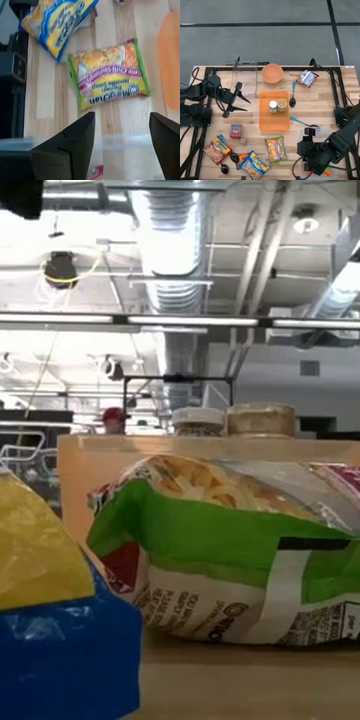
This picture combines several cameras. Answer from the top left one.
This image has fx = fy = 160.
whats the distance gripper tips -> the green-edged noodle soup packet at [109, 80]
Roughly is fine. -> 0.19 m
